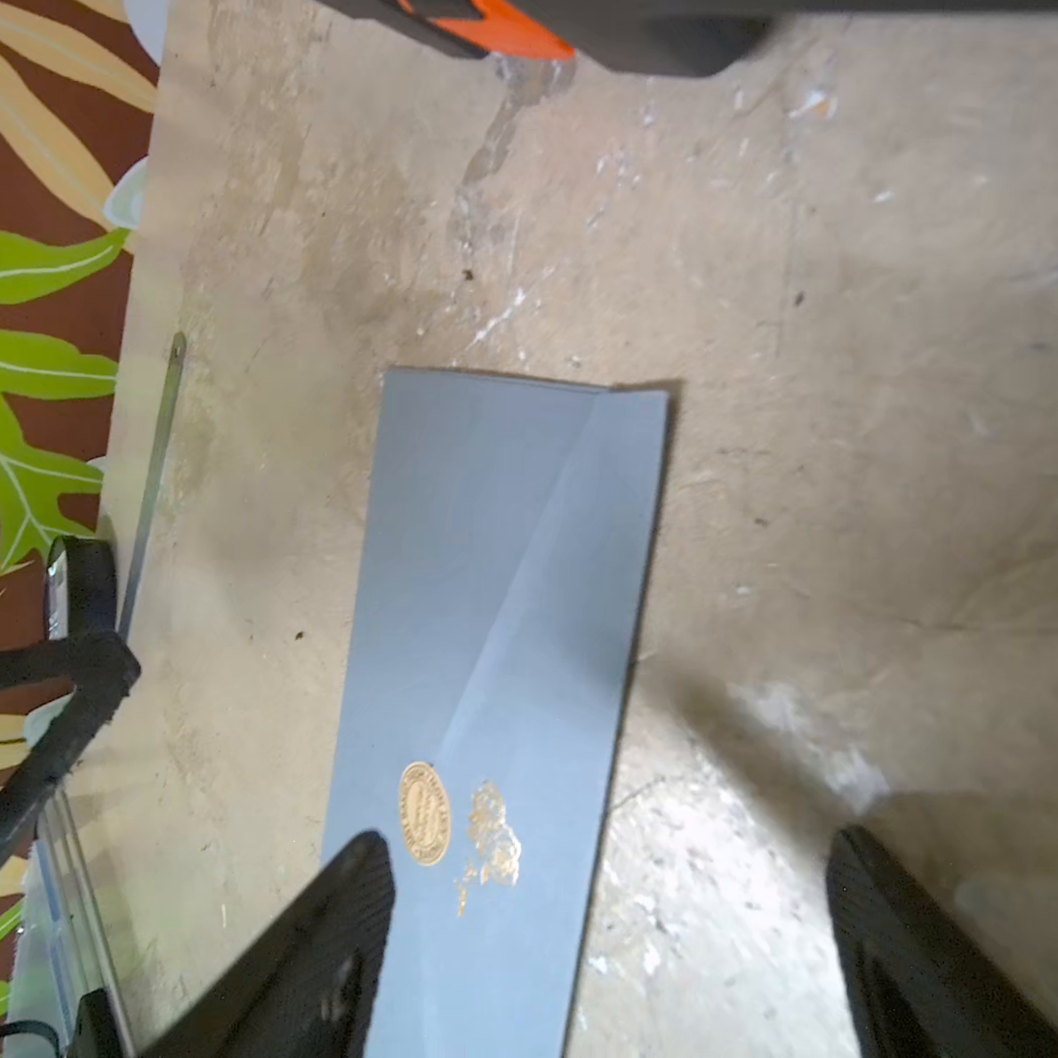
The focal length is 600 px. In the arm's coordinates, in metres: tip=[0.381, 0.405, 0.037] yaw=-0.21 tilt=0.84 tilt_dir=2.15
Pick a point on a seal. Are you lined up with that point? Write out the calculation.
Seal: at (425, 814)
Spot straight below the gripper: (692, 816)
Gap right in the image ≈ -0.085 m
Gap up in the image ≈ -0.019 m
Image right, in the arm's axes = (cos(yaw), sin(yaw)) = (cos(-0.21), sin(-0.21)) = (0.978, -0.208)
Image up, in the arm's axes = (-sin(yaw), cos(yaw)) = (0.208, 0.978)
Move = gap right · image right + gap up · image up = -0.085 · (0.978, -0.208) + (-0.019) · (0.208, 0.978) = (-0.087, -0.001) m
New position = tip + move = (0.381, 0.405) + (-0.087, -0.001) = (0.294, 0.404) m
Distance to move = √((-0.087)² + (-0.001)²) = 0.087 m
Lined up (within 0.02 m)? 0.087 ≥ 0.02, so no
